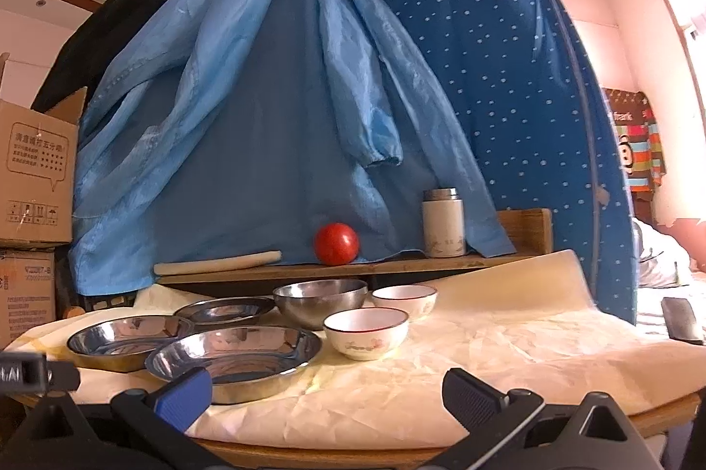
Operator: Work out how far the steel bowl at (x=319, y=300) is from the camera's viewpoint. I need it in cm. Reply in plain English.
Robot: I'd estimate 43.9 cm.
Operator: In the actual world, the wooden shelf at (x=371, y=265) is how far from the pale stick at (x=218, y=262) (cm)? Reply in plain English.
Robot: Close to 27.0 cm.
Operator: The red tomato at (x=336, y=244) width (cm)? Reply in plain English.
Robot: About 7.2 cm, judging by the image.
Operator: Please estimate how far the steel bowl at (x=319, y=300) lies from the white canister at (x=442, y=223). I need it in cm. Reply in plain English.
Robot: Straight line: 24.7 cm.
